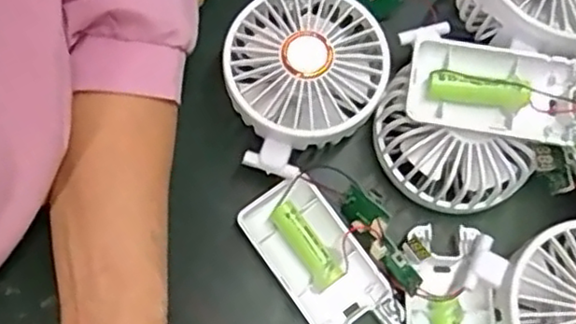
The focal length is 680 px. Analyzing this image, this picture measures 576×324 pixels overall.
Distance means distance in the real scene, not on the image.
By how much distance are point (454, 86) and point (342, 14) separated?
8.7cm

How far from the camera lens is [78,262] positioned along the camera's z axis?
1.030 ft

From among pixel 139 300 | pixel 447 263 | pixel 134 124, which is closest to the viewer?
pixel 139 300

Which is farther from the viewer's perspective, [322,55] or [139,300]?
[322,55]

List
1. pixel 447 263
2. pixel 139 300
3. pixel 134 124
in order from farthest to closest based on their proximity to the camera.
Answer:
pixel 447 263 → pixel 134 124 → pixel 139 300

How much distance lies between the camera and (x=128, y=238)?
12.14 inches

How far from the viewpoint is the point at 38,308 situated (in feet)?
1.165

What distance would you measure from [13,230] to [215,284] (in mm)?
109

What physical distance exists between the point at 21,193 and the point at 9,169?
1.6cm

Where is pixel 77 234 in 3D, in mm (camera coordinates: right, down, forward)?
(-100, 34, 319)

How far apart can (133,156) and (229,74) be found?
68 mm

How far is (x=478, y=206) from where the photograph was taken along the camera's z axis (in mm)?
365

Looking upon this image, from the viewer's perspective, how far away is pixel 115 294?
0.302 meters

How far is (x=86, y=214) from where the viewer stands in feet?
1.046

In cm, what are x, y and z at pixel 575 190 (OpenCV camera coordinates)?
(14.8, 1.4, 35.3)

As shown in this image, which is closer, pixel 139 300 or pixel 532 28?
pixel 139 300

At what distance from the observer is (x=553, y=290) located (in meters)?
0.333

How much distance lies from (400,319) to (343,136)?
0.100 m

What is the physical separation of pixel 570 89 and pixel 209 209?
0.652 feet

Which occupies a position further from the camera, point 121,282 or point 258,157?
point 258,157

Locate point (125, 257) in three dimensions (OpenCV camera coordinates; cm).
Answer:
(-7.3, 4.3, 30.6)

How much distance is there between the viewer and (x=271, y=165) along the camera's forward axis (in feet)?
1.176

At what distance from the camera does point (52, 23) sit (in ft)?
0.848
